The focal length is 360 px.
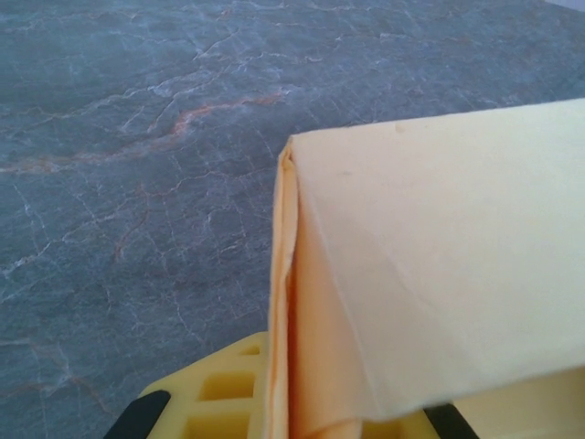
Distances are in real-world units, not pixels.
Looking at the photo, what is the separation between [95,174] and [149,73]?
8.0 centimetres

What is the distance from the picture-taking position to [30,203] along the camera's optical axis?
165mm

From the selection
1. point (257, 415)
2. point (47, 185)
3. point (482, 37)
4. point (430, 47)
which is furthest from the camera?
point (482, 37)

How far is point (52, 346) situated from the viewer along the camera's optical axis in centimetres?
14.2

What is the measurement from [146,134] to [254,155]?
0.062m

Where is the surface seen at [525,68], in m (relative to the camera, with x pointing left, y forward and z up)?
(-0.257, 0.385, 0.165)

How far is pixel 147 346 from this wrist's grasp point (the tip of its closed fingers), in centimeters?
8.7

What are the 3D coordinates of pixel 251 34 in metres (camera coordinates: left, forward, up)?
(0.027, 0.270, 0.140)

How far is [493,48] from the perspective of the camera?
15.13 inches

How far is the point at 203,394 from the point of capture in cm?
6.4

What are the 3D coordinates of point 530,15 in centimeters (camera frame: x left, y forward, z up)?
(-31.4, 46.1, 26.5)

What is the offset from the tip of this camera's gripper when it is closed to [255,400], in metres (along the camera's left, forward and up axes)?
(0.007, -0.032, 0.004)

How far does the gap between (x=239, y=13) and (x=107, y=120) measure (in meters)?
0.146

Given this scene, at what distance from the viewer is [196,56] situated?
24.2 cm

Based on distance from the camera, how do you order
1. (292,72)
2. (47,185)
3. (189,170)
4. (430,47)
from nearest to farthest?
(47,185)
(189,170)
(292,72)
(430,47)

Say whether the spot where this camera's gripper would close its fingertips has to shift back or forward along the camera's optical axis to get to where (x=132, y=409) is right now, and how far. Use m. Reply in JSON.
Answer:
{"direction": "back", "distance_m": 0.036}

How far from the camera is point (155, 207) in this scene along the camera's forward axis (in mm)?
183

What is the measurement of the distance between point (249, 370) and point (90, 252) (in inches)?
4.91

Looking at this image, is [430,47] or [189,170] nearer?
[189,170]

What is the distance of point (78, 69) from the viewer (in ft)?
0.680

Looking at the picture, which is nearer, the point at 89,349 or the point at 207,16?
the point at 89,349

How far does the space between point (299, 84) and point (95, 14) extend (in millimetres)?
141

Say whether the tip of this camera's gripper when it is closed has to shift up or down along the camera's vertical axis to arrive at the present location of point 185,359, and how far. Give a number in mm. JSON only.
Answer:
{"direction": "down", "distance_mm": 26}

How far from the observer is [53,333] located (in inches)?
5.69

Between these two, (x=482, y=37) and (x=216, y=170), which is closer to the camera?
(x=216, y=170)

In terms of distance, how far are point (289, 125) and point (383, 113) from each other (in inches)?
3.25

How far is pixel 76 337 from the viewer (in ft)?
0.480
